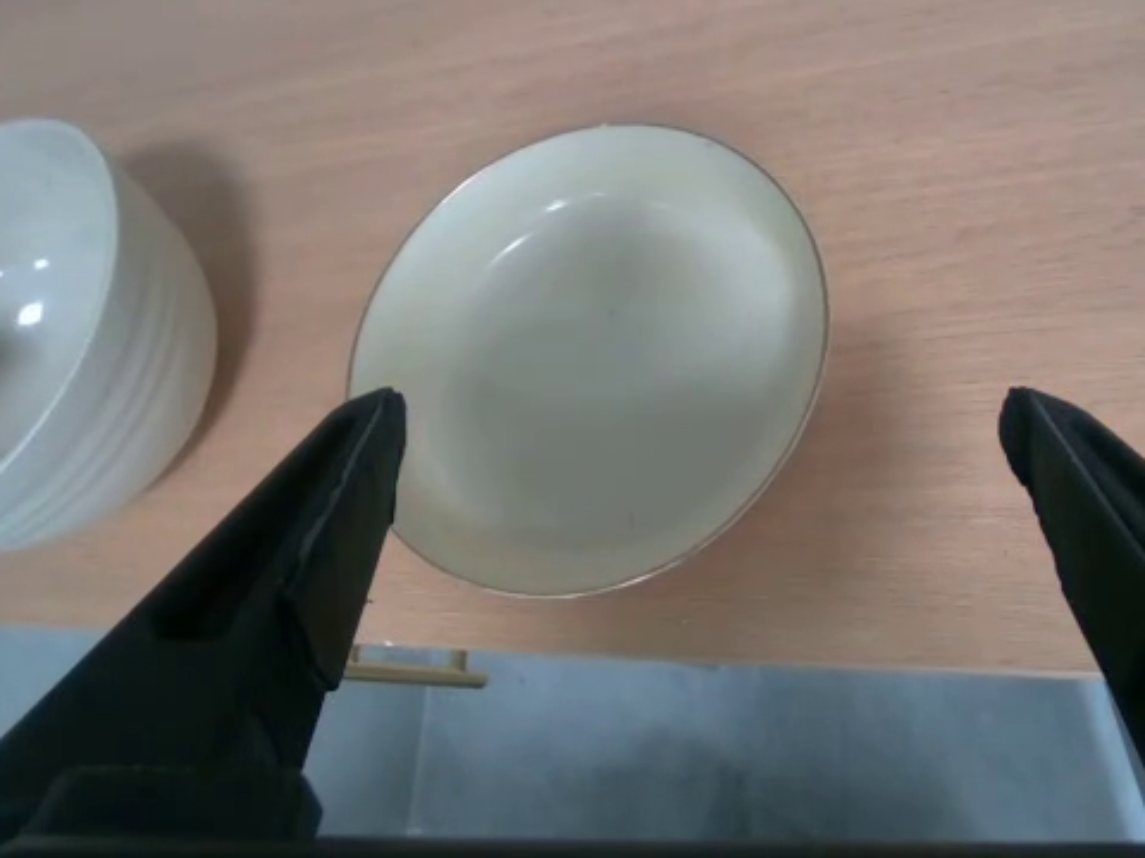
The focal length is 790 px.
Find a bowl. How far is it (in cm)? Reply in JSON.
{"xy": [22, 334], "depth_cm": 30.4}
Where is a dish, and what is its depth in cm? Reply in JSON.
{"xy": [585, 353], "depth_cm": 26.4}
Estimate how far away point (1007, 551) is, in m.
0.204
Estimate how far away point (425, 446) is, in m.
0.266
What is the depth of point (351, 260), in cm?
31.4
